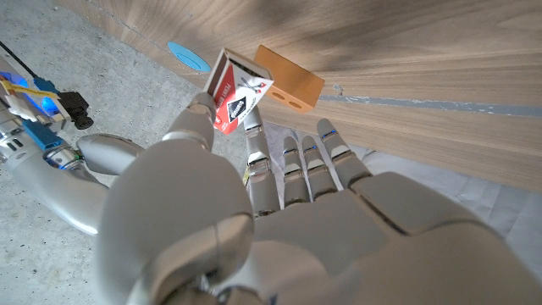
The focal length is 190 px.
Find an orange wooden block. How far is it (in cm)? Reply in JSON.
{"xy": [296, 88], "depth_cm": 25.9}
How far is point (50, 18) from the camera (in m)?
0.509
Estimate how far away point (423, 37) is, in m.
0.139
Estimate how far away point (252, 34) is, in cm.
23.4
